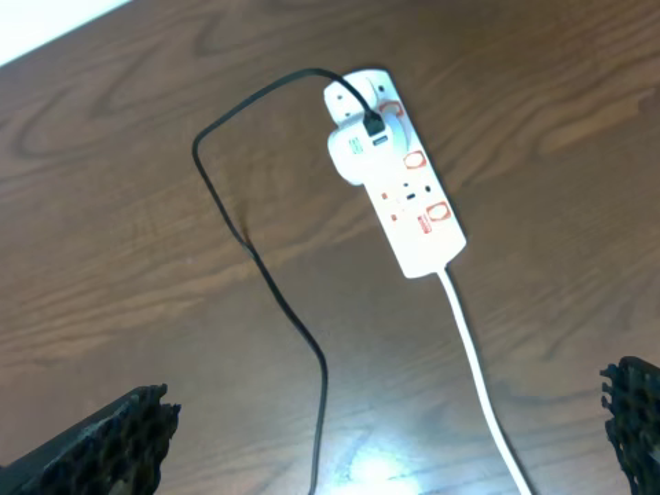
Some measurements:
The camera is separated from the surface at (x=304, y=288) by 45.1 cm.
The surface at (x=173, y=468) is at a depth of 46.6 cm.
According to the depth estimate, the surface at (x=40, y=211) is 52.4 cm from the camera.
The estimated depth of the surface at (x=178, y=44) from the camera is 50.3 cm.
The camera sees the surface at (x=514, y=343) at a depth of 40.2 cm.
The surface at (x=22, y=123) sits 53.8 cm from the camera.
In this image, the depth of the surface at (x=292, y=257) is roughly 45.6 cm.
